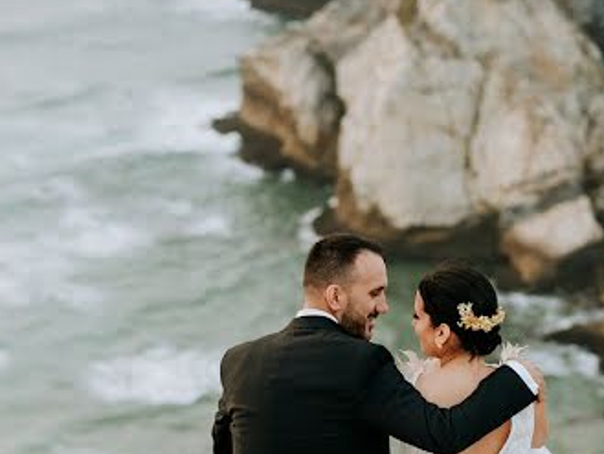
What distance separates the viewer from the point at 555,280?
96.6 feet

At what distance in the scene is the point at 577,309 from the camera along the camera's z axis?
2854 cm

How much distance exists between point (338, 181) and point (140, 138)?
34.2 ft

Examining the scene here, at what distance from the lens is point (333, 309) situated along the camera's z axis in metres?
6.82

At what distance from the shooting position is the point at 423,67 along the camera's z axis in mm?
31600

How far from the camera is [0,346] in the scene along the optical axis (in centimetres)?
2980

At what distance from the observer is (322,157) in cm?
3592

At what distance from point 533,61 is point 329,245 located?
25.7 metres

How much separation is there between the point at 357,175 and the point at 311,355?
2535 cm

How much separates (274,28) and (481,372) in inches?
1851

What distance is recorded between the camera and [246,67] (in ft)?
124

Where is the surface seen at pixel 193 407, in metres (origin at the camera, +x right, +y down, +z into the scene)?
(-2.17, 3.62, 27.21)

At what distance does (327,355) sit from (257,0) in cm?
4978

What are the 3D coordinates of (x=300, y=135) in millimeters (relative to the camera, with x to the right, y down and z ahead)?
(-40, -2526, 36174)

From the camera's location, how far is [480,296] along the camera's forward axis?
6.35 m

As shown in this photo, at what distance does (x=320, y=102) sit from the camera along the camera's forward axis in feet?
117

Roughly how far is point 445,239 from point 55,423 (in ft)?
32.3

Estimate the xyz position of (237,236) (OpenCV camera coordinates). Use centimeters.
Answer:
(-163, 22, 3407)
